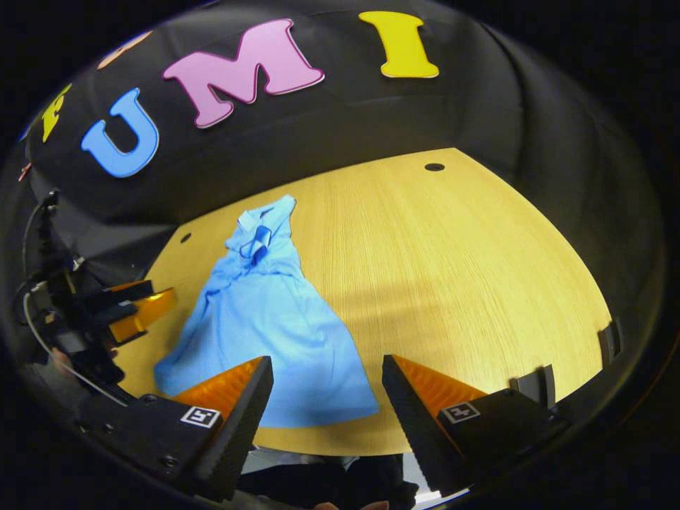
Weighing point 513,269 against point 247,280 for camera distance, the nearer is point 513,269.
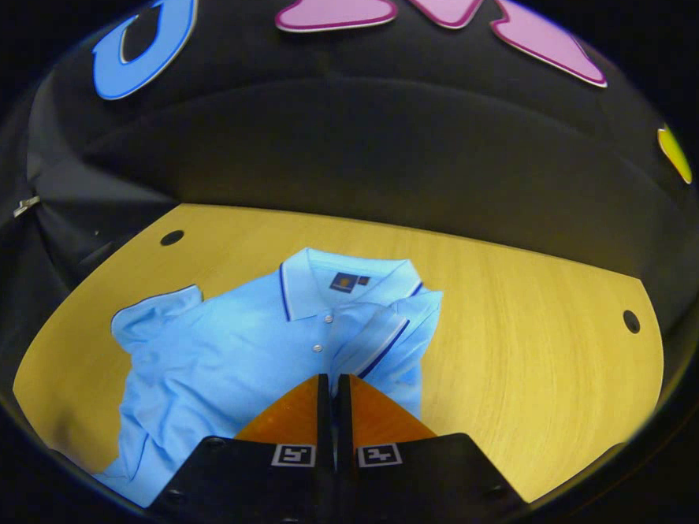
Weighing point 380,377 against point 332,174 for camera distance, the nearer is point 380,377.
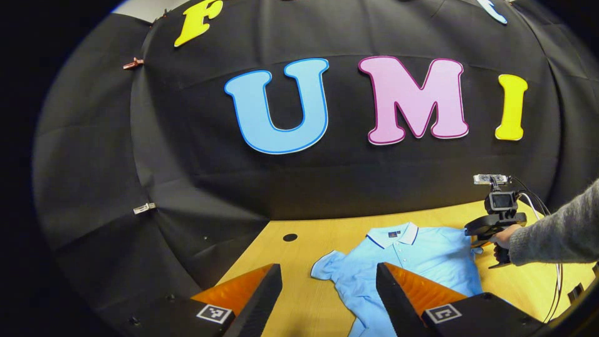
Weighing point 443,86 against point 190,225 for camera distance, the nearer is point 443,86.
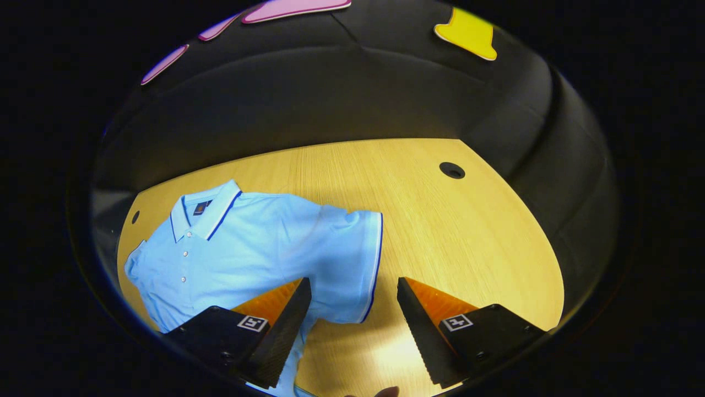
Weighing point 420,136 against point 368,156 for camera distance, the nearer is point 368,156.
